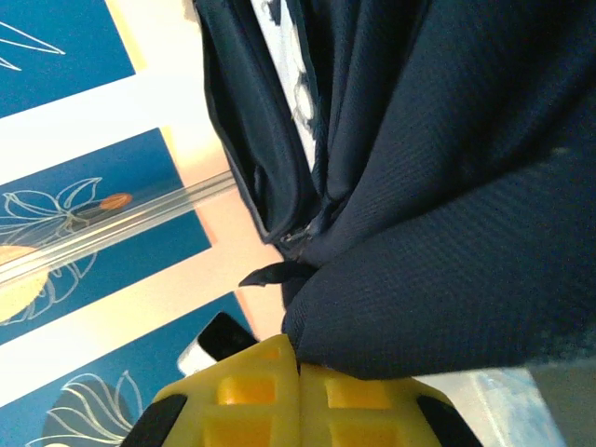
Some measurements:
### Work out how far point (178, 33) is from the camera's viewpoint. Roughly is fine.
about 17 inches

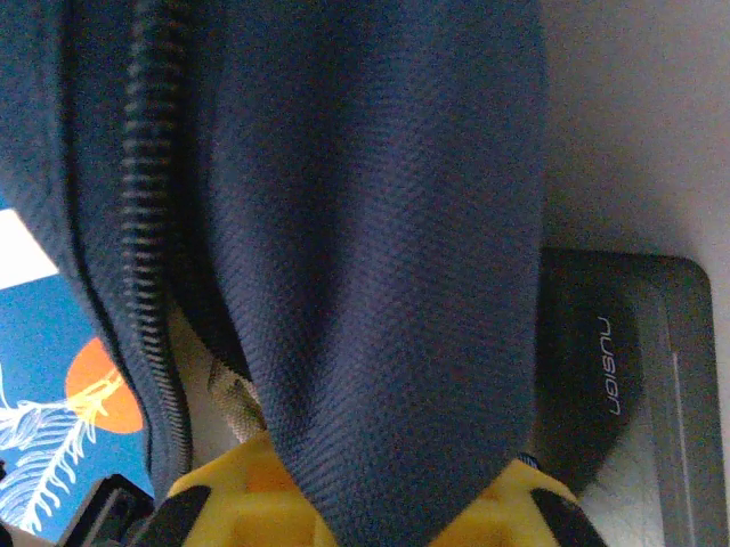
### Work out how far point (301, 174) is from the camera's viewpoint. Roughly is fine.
about 2 inches

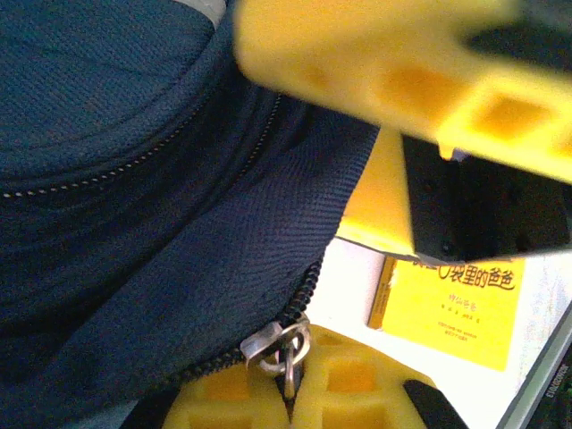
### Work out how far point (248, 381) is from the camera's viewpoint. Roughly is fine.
about 3 inches

